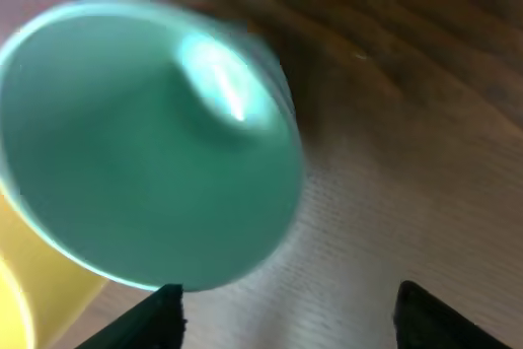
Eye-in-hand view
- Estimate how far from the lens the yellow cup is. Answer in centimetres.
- 9.9 cm
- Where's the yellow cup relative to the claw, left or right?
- Left
